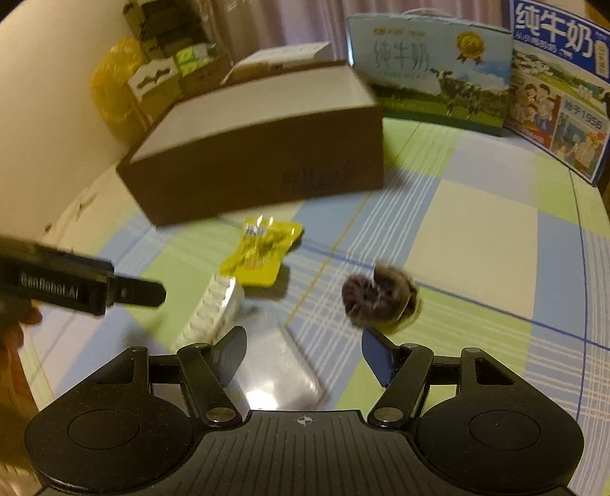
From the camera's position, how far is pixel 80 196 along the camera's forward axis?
1254mm

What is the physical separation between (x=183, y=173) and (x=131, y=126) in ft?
4.649

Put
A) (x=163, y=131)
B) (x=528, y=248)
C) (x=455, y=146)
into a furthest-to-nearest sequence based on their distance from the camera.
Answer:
(x=163, y=131), (x=455, y=146), (x=528, y=248)

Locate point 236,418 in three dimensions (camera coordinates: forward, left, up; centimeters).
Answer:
(5.7, 1.5, -3.5)

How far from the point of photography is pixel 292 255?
31.0 cm

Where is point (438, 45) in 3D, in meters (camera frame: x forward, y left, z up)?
(0.312, -0.209, 0.341)

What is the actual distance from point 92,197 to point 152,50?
0.948 m

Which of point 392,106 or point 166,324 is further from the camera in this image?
point 392,106

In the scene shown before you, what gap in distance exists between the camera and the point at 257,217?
0.344m

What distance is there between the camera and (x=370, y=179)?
1.102 feet

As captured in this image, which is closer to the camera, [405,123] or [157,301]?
[157,301]

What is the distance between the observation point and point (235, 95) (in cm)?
45.4

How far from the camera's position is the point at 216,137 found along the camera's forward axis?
28.3 cm

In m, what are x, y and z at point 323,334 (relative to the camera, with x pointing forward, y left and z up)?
(0.248, -0.017, -0.062)

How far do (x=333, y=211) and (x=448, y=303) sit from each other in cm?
17.3

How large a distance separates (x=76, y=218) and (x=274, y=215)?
1365 millimetres

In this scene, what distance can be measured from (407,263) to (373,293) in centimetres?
6.3

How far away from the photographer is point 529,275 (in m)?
0.232

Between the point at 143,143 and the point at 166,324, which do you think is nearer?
the point at 166,324

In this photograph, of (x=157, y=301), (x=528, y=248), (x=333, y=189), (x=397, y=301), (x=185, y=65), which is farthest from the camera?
(x=185, y=65)

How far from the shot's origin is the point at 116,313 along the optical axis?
0.303 meters

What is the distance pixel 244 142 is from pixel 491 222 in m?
0.299

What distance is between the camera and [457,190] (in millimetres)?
325
